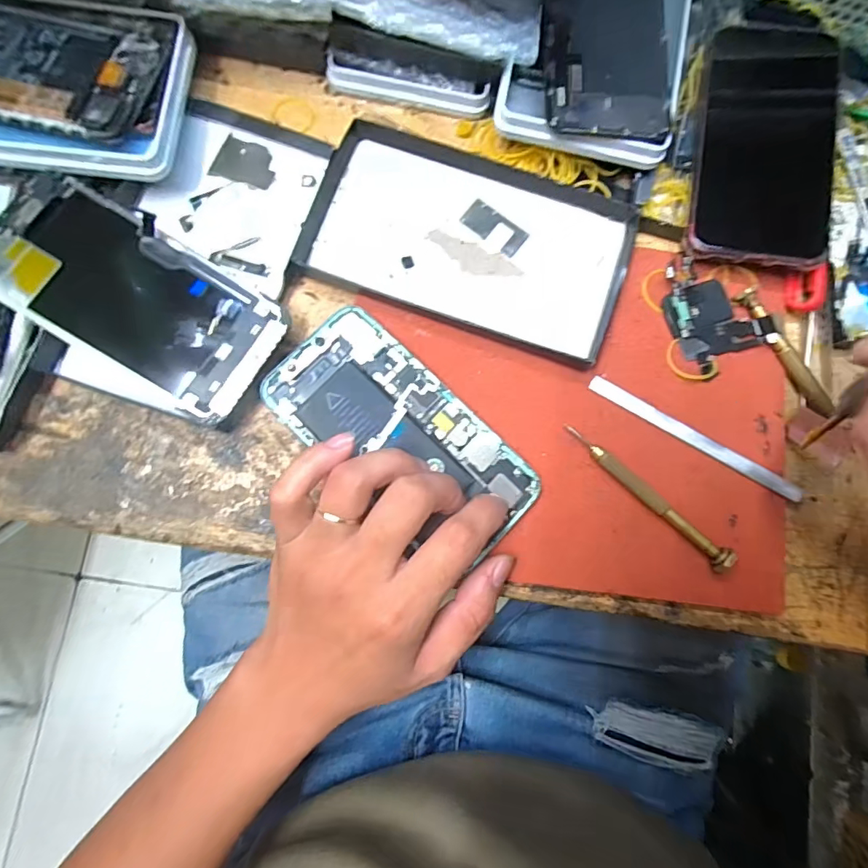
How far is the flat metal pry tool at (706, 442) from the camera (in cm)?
27.4
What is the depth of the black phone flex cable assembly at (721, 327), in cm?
28.3
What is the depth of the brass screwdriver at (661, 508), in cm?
26.3
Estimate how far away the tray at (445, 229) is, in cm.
28.0
